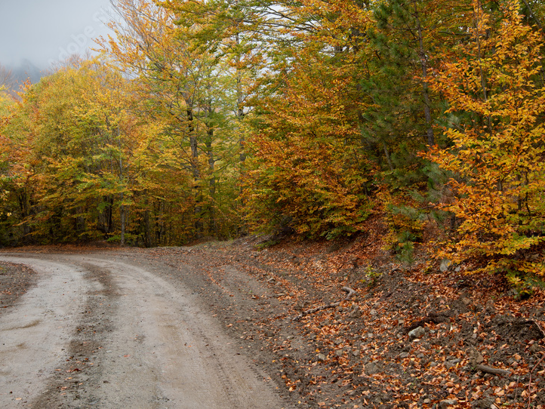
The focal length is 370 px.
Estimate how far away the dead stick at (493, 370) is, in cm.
415.6
